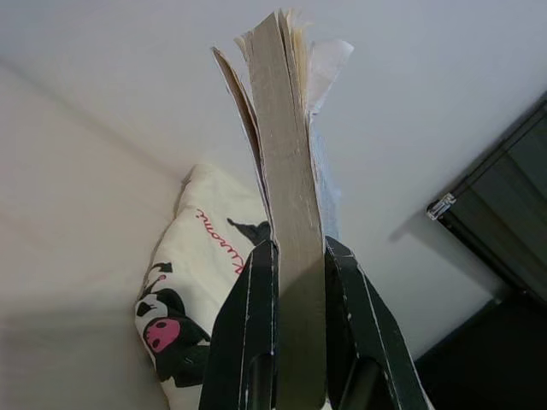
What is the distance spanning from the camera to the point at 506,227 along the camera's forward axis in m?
1.001

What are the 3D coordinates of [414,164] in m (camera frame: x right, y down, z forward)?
(0.359, -0.100, 0.898)

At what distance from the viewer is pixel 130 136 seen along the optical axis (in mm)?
774

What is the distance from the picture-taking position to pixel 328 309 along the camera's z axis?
0.084 meters

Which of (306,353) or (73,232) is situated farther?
(73,232)

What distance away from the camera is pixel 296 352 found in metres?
0.084

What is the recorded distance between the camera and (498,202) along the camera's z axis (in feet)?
3.142

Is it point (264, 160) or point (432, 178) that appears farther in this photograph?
point (432, 178)

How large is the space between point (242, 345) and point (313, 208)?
0.143 ft

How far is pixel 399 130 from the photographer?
0.853 m

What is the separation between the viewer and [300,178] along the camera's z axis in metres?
0.101

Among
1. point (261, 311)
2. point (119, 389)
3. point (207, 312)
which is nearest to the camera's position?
point (261, 311)

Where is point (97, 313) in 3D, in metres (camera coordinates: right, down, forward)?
(-0.198, 0.123, 0.380)

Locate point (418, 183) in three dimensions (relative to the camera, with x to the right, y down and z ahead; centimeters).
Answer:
(38.1, -5.2, 92.6)

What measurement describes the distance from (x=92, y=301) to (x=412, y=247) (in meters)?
0.877

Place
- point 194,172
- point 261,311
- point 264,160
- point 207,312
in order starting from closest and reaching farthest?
point 261,311 < point 264,160 < point 207,312 < point 194,172

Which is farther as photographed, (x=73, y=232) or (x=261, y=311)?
(x=73, y=232)

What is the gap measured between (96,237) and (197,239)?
14.9 centimetres

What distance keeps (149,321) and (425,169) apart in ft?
2.588

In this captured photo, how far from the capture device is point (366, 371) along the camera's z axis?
66 millimetres

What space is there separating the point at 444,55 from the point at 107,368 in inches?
34.98

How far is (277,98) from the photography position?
0.373ft
